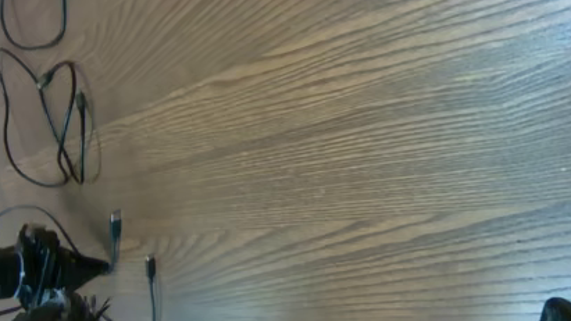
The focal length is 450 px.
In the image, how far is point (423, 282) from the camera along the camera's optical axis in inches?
14.17

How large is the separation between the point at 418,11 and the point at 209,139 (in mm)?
265

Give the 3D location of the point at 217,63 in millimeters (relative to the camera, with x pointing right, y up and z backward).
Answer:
(-67, 98, -458)

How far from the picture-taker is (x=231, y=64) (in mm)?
446

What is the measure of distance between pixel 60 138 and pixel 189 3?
37.6 centimetres

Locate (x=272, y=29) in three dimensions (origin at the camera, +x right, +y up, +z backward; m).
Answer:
(-0.010, 0.116, -0.402)

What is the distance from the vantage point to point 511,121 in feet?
0.946

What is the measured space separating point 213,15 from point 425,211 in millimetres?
276

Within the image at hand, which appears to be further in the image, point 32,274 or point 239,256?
point 32,274

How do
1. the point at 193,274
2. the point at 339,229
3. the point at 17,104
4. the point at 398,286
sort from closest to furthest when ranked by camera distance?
the point at 398,286 < the point at 339,229 < the point at 193,274 < the point at 17,104

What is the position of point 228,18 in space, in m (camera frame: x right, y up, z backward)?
(-0.054, 0.136, -0.435)

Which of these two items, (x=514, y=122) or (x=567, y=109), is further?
(x=514, y=122)

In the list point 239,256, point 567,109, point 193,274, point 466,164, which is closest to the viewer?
point 567,109

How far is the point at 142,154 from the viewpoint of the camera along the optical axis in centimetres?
58.3

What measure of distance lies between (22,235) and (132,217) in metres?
0.151

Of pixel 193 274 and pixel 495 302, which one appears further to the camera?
pixel 193 274

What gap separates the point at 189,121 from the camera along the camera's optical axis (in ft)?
1.662

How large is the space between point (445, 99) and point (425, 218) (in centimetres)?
9.5

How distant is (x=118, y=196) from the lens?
0.643 meters

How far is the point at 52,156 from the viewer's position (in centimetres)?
75.3

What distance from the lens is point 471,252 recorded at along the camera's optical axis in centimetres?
32.7

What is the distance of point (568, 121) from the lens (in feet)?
0.873

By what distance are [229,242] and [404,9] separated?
313mm
